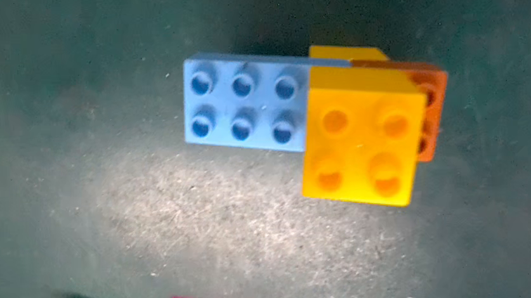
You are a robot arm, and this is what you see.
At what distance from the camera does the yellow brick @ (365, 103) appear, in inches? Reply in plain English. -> Seen from the camera, the yellow brick @ (365, 103) lies at a depth of 4.7 inches.
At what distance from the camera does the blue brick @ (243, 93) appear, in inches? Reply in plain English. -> Seen from the camera, the blue brick @ (243, 93) lies at a depth of 6.4 inches.
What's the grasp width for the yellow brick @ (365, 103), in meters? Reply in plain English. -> The width across the yellow brick @ (365, 103) works out to 0.031 meters.
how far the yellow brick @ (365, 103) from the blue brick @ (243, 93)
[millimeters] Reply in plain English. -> distance from the yellow brick @ (365, 103) to the blue brick @ (243, 93) is roughly 54 millimeters
